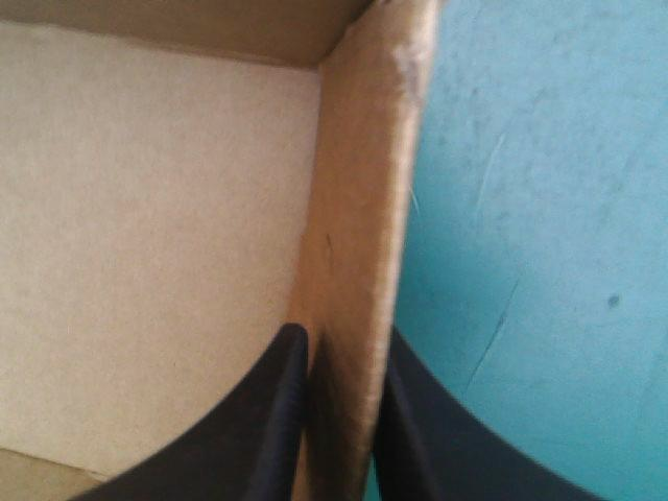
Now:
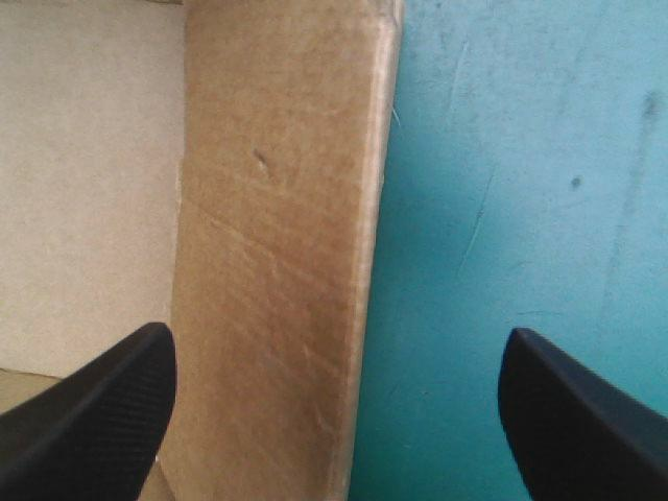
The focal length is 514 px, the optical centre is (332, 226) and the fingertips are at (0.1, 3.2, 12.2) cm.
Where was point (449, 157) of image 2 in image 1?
[471, 254]
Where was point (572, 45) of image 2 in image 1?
[622, 151]
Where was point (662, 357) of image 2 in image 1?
out of view
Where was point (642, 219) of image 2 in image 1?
out of view
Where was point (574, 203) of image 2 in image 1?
[610, 322]
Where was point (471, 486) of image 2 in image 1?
out of view
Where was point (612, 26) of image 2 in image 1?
[667, 137]
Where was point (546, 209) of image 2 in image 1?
[576, 325]
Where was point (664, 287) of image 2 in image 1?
out of view
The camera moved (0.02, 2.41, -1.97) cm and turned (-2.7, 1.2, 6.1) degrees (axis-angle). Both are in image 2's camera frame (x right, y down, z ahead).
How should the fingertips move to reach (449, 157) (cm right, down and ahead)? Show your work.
In image 1: (471, 254)
Lens distortion: small
With the camera's turn undone = (471, 254) rotated by (2.7, -1.2, -6.1) degrees = (460, 215)
Parallax in y = 215 - 157 = 58 px
Pixels from centre = 215 - 226 = -11 px
Depth = (focal length * move down - pixels from centre * move ahead) / parallax = (514 * 2.41 - (-11) * (-1.97)) / 58 = (1238.74 - 21.67) / 58 = 1217.07 / 58 = 21.0 cm
Right of the camera = (x - centre x) * depth / focal length = (449 - 332) * 21.0 / 514 = 4.8 cm
Down from the camera = (y - centre y) * depth / focal length = (157 - 226) * 21.0 / 514 = -2.8 cm
Offset = (right, down, depth) - fingertips = (4.8, -2.8, 21.0) - (0.1, 3.2, 12.2) = (4.7, -6.0, 8.8) cm
Between the fingers? no
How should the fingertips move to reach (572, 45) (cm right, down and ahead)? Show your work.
In image 1: (622, 151)
Lens distortion: small
With the camera's turn undone = (622, 151) rotated by (2.7, -1.2, -6.1) degrees = (600, 97)
Parallax in y = 97 - 45 = 52 px
Pixels from centre = 97 - 226 = -129 px
Depth = (focal length * move down - pixels from centre * move ahead) / parallax = (514 * 2.41 - (-129) * (-1.97)) / 52 = (1238.74 - 254.13) / 52 = 984.61 / 52 = 18.9 cm
Right of the camera = (x - centre x) * depth / focal length = (572 - 332) * 18.9 / 514 = 8.8 cm
Down from the camera = (y - centre y) * depth / focal length = (45 - 226) * 18.9 / 514 = -6.7 cm
Offset = (right, down, depth) - fingertips = (8.8, -6.7, 18.9) - (0.1, 3.2, 12.2) = (8.7, -9.9, 6.7) cm
Between the fingers? no
